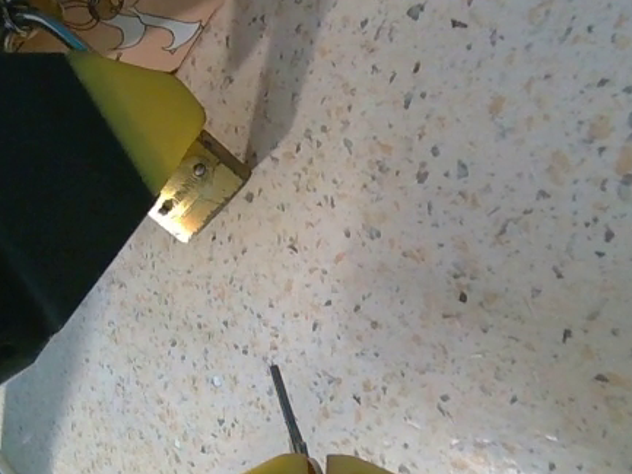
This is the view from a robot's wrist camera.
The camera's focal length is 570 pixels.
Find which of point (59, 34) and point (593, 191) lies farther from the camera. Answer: Point (59, 34)
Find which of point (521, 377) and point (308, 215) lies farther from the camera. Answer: Point (308, 215)
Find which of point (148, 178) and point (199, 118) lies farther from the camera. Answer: Point (199, 118)
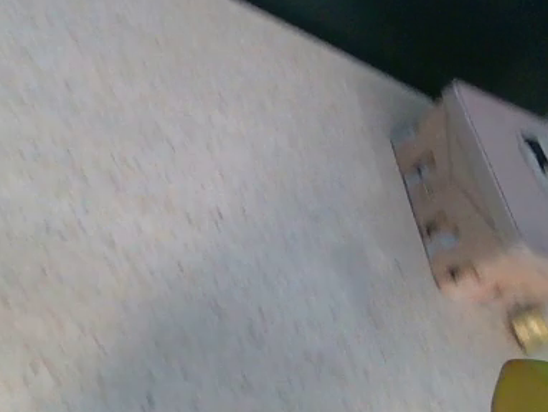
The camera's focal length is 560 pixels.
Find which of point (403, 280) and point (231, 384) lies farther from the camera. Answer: Point (403, 280)
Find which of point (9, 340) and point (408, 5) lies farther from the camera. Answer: Point (408, 5)
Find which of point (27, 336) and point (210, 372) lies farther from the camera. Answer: Point (210, 372)
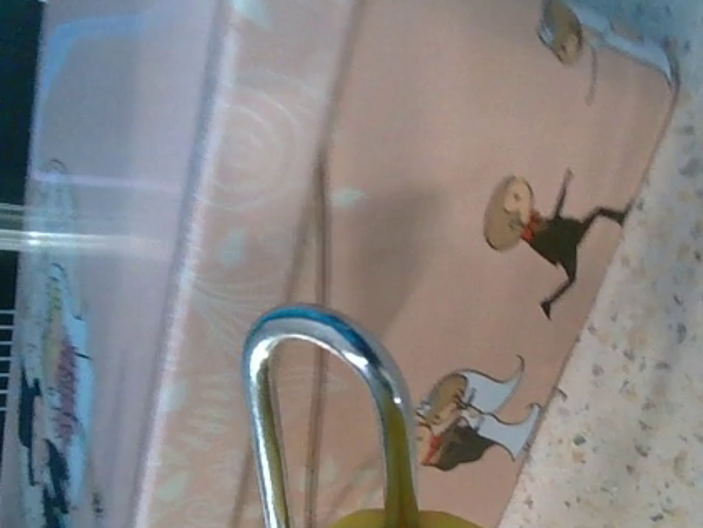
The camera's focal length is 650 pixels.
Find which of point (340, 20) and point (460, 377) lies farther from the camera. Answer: Point (460, 377)
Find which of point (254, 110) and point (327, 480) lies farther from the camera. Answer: Point (327, 480)
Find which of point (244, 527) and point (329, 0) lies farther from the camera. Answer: Point (244, 527)
